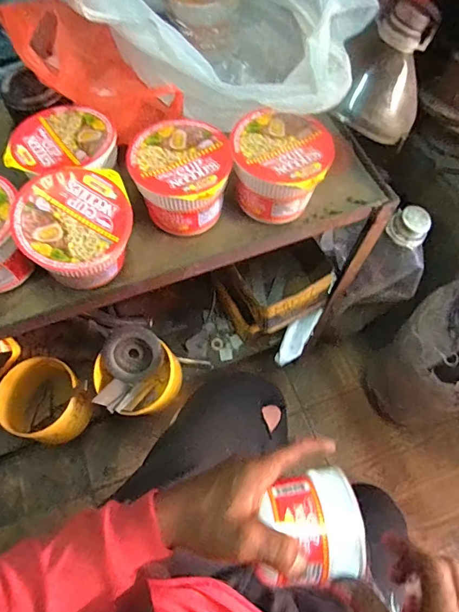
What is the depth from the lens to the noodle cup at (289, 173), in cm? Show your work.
Opposite edges: (273, 110), (273, 224)
Physical span across the view ≈ 11.1 cm
Span in the image = 224 - 110 = 114 px
Focal length ≈ 430 px
Depth = focal length × physical span / span in the image = 430 × 11.1 / 114 = 41.9 cm
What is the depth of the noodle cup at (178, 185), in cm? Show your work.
Opposite edges: (183, 119), (183, 237)
Physical span across the view ≈ 11.4 cm
Span in the image = 237 - 119 = 118 px
Depth = focal length × physical span / span in the image = 430 × 11.4 / 118 = 41.5 cm
